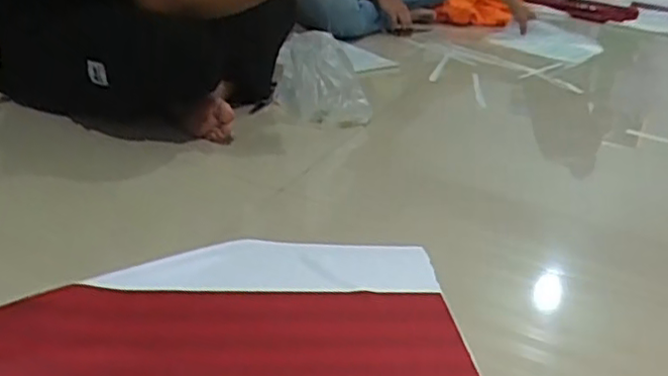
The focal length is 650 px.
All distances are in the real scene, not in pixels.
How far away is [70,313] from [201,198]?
0.385 metres

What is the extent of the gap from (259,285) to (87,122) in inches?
20.34

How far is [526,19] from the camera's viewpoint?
2.225 meters

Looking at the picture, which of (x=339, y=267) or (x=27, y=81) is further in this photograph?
(x=27, y=81)

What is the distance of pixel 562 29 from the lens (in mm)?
2268

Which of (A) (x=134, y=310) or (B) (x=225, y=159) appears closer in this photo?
(A) (x=134, y=310)

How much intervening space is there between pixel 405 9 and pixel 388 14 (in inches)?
3.43

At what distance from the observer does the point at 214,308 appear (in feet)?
2.400

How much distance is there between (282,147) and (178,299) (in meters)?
0.463

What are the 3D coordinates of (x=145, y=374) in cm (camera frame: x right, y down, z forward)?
(-18.3, 18.1, 63.5)

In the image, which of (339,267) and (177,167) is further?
(177,167)

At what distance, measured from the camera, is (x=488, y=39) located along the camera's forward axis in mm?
2044

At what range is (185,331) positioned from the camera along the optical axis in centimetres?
68.9

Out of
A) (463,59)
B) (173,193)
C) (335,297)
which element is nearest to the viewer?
(335,297)

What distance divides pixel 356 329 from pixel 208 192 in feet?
1.392

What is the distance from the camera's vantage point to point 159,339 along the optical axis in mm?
675

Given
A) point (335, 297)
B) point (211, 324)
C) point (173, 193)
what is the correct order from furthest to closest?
point (173, 193) > point (335, 297) > point (211, 324)

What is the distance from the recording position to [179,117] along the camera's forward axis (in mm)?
1112

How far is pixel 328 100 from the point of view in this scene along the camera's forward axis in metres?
1.215

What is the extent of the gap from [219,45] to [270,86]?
0.191 meters

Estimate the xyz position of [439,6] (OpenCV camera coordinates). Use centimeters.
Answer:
(32.5, -55.7, 201.2)

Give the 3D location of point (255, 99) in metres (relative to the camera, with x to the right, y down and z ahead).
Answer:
(-0.150, -0.170, 1.257)

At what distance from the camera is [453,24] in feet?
6.890
